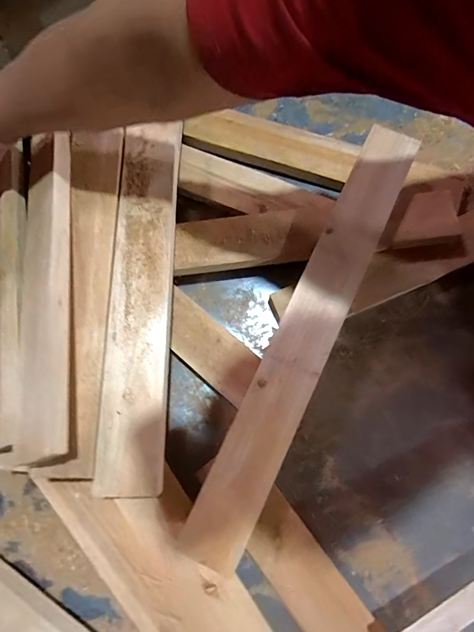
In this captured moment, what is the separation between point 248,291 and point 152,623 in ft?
1.160

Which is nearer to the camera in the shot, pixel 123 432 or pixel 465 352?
pixel 123 432

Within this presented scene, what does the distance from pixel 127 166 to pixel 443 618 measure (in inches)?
20.55

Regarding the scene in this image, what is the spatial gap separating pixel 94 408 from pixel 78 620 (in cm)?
21.7

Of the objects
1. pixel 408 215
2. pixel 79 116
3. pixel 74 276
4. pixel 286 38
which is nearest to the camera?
pixel 286 38

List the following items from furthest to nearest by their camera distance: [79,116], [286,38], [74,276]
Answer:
1. [74,276]
2. [79,116]
3. [286,38]

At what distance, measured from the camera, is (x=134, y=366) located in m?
0.339

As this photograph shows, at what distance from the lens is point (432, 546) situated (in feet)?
1.180

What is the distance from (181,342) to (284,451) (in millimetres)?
161

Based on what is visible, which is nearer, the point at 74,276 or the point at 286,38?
the point at 286,38

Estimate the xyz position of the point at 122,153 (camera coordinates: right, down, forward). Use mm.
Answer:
(-134, -189, 407)

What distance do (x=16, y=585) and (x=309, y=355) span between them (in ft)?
1.222

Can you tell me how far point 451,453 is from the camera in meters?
0.383

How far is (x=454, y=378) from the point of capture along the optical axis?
0.406m

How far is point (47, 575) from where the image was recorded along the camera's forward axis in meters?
0.363

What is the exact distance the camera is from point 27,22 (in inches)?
20.02

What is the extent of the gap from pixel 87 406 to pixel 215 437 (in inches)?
5.38

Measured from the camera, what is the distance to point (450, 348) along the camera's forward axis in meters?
0.412

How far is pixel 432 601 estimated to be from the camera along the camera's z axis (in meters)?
0.346

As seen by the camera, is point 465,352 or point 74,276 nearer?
point 74,276

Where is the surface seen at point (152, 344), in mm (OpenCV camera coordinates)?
(-83, 28, 344)

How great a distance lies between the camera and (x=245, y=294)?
0.434 metres

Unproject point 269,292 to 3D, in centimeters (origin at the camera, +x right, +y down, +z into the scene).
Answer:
(4.0, -2.9, 43.0)
